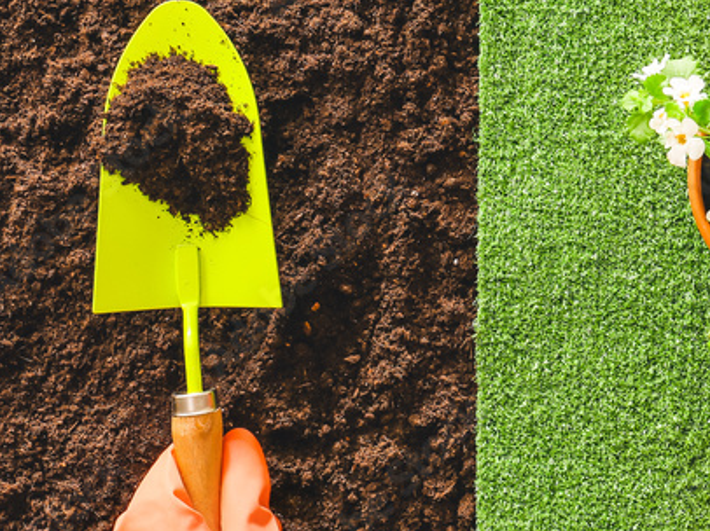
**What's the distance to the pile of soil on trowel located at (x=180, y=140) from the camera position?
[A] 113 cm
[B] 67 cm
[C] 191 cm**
B

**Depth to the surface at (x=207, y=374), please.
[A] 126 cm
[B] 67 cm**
B

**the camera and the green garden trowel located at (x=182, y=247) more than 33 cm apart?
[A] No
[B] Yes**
B

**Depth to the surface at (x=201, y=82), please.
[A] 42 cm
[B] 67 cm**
B

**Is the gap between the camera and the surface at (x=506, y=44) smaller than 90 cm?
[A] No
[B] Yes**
B

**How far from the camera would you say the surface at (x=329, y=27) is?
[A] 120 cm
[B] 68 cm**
B

